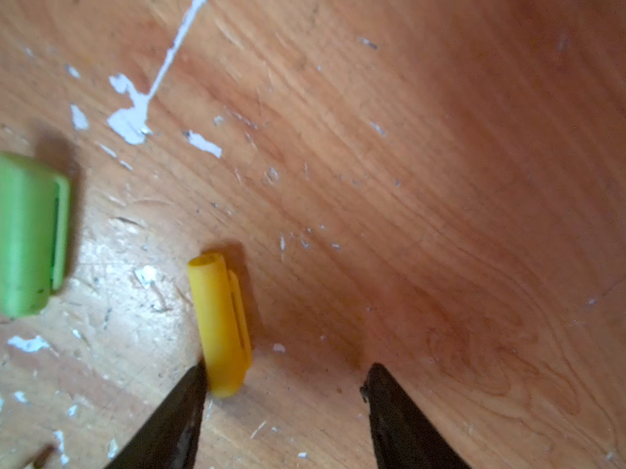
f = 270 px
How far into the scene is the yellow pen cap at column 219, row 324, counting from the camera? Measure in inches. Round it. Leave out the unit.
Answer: 3
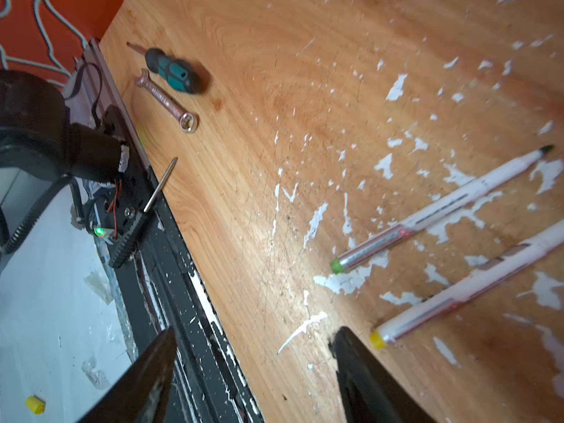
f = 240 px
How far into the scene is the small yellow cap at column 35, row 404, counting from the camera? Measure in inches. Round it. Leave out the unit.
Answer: 12
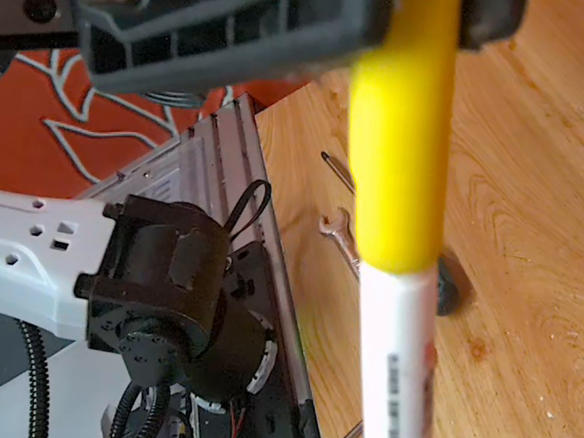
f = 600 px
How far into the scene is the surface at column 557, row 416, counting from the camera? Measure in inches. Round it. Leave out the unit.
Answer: 13
